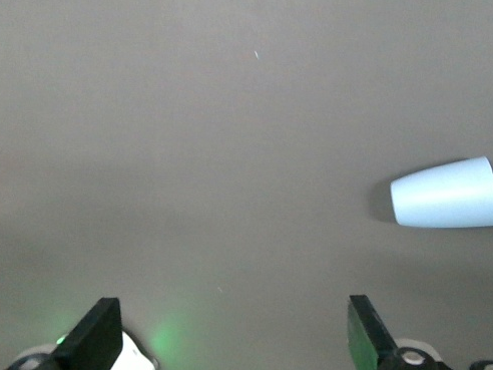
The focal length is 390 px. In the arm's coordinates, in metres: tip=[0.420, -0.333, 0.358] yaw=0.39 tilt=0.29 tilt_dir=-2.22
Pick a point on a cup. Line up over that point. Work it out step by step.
Cup: at (454, 195)
Where the gripper would land: (322, 158)
Offset right in the image: about 0.148 m
Offset up in the image: about -0.024 m
Image right, in the arm's axes = (cos(yaw), sin(yaw)) = (cos(0.39), sin(0.39)) = (0.925, 0.380)
Image up, in the arm's axes = (-sin(yaw), cos(yaw)) = (-0.380, 0.925)
Move = offset right * image right + offset up * image up = 0.148 * (0.925, 0.380) + (-0.024) * (-0.380, 0.925) = (0.146, 0.034) m
Target = tip + move = (0.420, -0.333) + (0.146, 0.034) = (0.566, -0.299) m
Distance to move = sqrt(0.146^2 + 0.034^2) = 0.150 m
Lined up before moving (within 0.02 m)? 0.150 >= 0.02, so no
